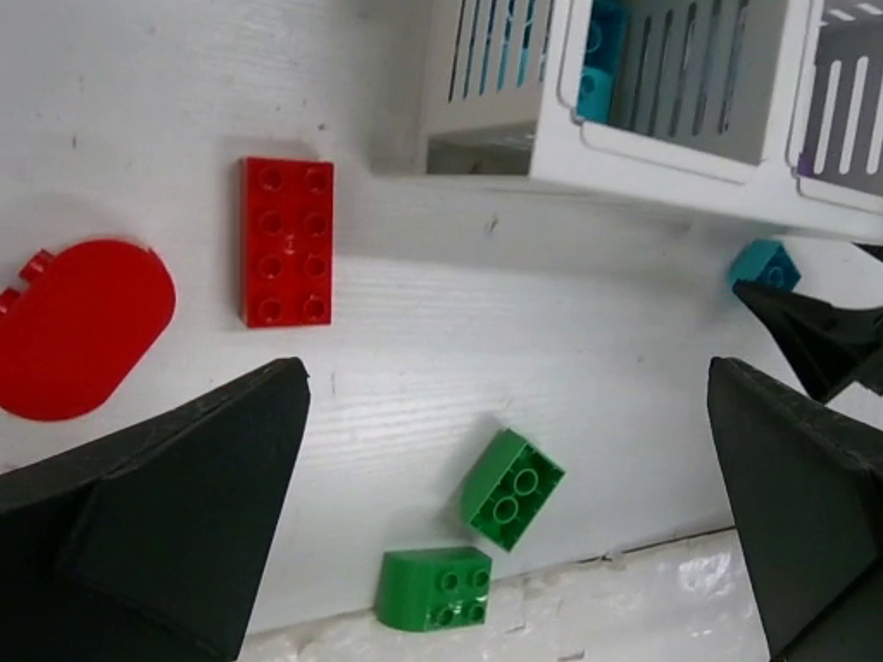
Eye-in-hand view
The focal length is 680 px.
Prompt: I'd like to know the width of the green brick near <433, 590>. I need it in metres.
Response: ~0.03 metres.

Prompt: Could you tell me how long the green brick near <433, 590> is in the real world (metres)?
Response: ~0.05 metres.

